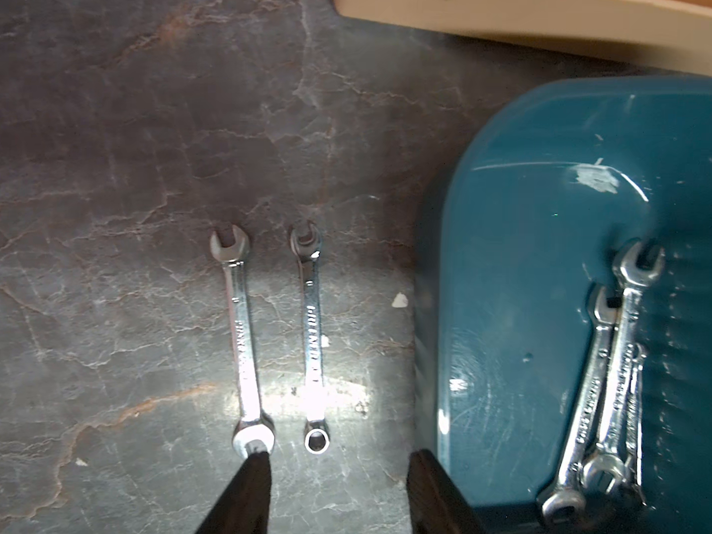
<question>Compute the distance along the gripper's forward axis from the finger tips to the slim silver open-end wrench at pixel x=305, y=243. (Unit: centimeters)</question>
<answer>10.3 cm forward.</answer>
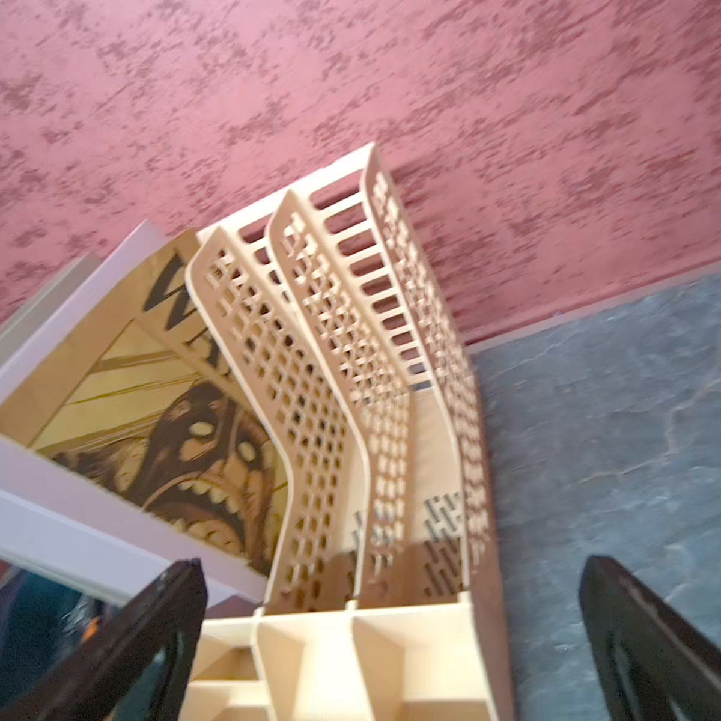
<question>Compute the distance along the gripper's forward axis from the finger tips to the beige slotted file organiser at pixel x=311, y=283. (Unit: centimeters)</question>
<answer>29.8 cm forward.</answer>
